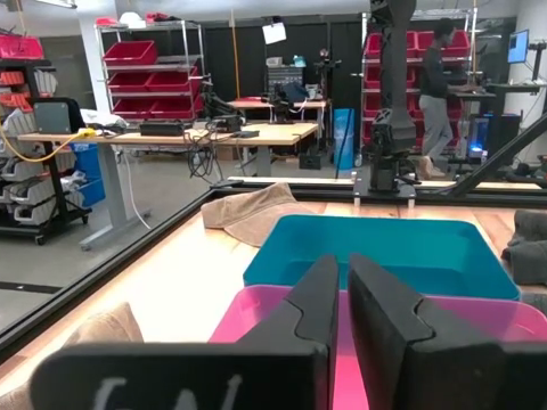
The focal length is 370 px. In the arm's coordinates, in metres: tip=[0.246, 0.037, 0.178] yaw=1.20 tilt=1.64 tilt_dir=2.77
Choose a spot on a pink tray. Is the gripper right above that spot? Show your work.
Pink tray: at (507, 319)
Spot straight below the gripper: below the image
Error right in the image ≈ 0.152 m
Error up in the image ≈ 0.162 m
Image right, in the arm's axes = (cos(yaw), sin(yaw)) = (cos(1.20), sin(1.20)) = (0.362, 0.932)
Image up, in the arm's axes = (-sin(yaw), cos(yaw)) = (-0.932, 0.362)
Move = error right × image right + error up × image up = 0.152 × (0.362, 0.932) + 0.162 × (-0.932, 0.362) = (-0.096, 0.200) m
Goal = tip + move = (0.246, 0.037) + (-0.096, 0.200) = (0.150, 0.237) m
Distance to move = √((-0.096)² + 0.200²) = 0.222 m
Lined up (within 0.02 m)? 0.222 ≥ 0.02, so no
